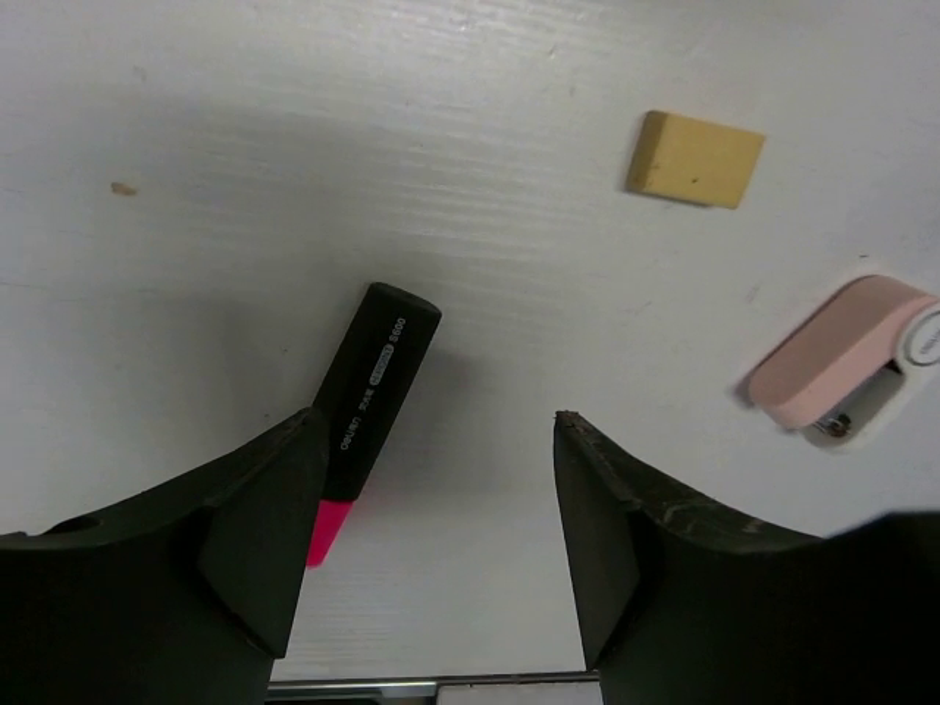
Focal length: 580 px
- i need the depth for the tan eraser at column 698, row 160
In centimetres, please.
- roughly 16.4 cm
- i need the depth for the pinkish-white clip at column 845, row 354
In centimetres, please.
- roughly 19.2 cm
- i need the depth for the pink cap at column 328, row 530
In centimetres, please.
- roughly 19.9 cm
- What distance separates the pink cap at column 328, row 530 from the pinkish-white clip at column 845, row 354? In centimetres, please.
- roughly 18.5 cm
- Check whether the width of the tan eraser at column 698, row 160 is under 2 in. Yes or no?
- yes
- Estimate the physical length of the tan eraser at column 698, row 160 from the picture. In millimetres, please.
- roughly 35 mm
